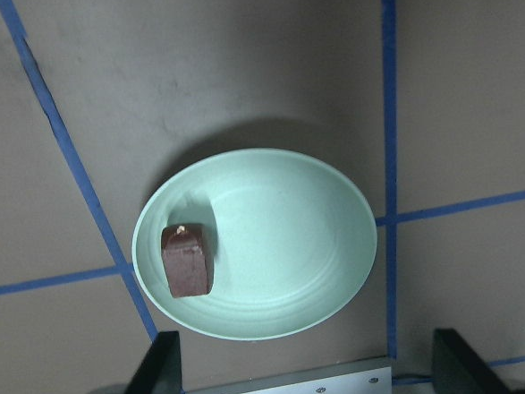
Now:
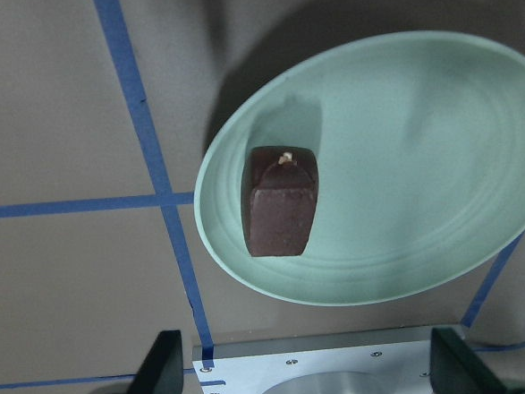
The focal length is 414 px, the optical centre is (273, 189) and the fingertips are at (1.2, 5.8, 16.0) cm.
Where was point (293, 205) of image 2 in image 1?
[190, 259]
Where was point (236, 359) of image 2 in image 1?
out of view
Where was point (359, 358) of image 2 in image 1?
out of view
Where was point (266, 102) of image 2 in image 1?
[171, 196]
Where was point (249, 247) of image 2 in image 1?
[171, 292]
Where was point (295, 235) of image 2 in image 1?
[198, 280]
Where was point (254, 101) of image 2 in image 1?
[157, 195]
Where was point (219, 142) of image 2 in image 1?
[141, 223]
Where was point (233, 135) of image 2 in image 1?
[155, 219]
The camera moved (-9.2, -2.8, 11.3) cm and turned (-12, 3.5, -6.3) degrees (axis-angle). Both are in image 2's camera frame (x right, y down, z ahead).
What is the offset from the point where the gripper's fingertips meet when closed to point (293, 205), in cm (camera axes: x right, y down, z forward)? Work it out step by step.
Match in image 1: (190, 259)
Lens distortion: small
Corrected for the turn = (190, 259) rotated by (12, -3.5, 6.3) degrees = (162, 161)
Parallax in x = 162 - 293 = -131 px
Pixels from centre = 162 - 273 = -111 px
Depth = (focal length * move right - pixels from centre * move ahead) / parallax = (414 * (-9.2) - (-111) * 11.3) / (-131) = (-3808.8 - (-1254.3)) / (-131) = -2554.5 / (-131) = 19.5 cm
Right of the camera = (x - centre x) * depth / focal length = (293 - 273) * 19.5 / 414 = 0.9 cm
Down from the camera = (y - centre y) * depth / focal length = (205 - 189) * 19.5 / 414 = 0.8 cm
Offset = (right, down, depth) - fingertips = (0.9, 0.8, 19.5) - (1.2, 5.8, 16.0) = (-0.3, -5.0, 3.5) cm
Is that point where the fingertips would close? no
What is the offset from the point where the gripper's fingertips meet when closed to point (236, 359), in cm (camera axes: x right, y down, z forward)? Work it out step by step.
Match in image 1: out of view, so can't triangulate
Depth by eye ~ 37.2 cm
Right of the camera = (x - centre x) * depth / focal length = (236 - 273) * 37.2 / 414 = -3.3 cm
Down from the camera = (y - centre y) * depth / focal length = (359 - 189) * 37.2 / 414 = 15.3 cm
Offset = (right, down, depth) - fingertips = (-3.3, 15.3, 37.2) - (1.2, 5.8, 16.0) = (-4.5, 9.5, 21.2) cm
Is that point where the fingertips would close? no
